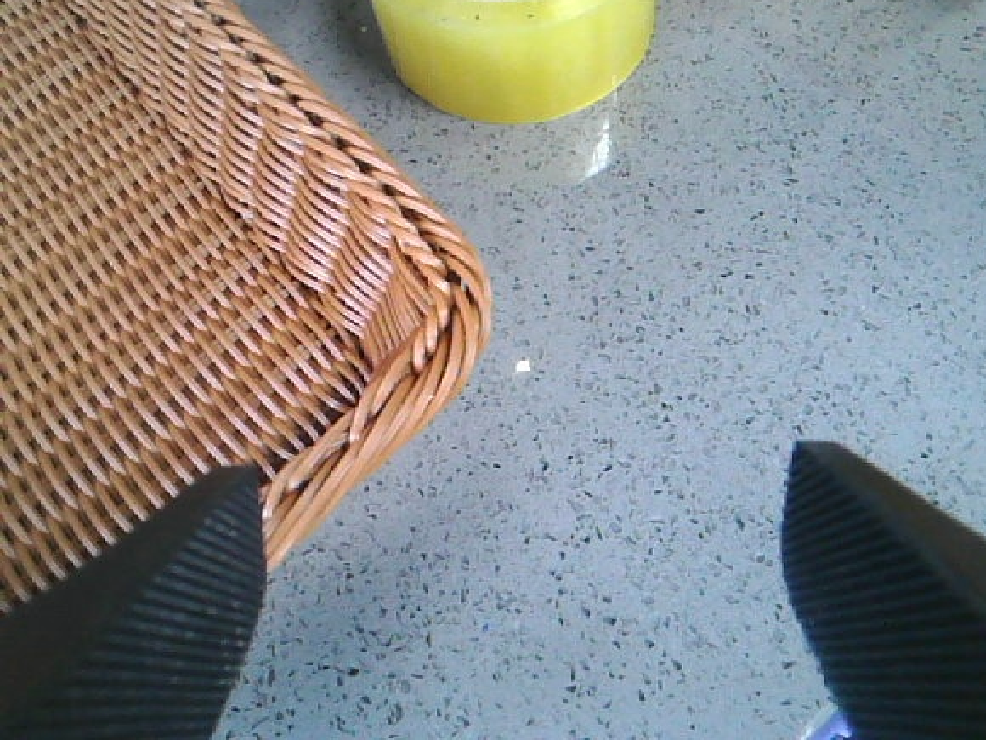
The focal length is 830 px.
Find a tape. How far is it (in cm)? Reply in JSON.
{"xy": [507, 11], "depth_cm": 28.0}
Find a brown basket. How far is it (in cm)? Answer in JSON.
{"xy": [189, 264], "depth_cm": 28.7}
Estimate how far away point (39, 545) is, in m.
0.243
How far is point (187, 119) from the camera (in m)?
0.294
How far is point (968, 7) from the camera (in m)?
0.322
